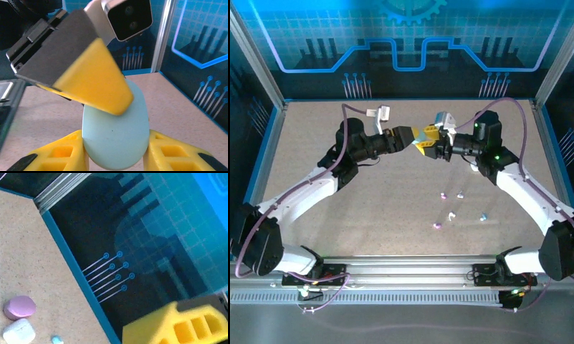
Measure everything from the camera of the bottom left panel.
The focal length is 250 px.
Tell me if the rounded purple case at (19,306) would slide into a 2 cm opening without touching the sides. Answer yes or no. No
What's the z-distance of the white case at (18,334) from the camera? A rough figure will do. 42 cm
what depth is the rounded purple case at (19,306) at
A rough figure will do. 45 cm
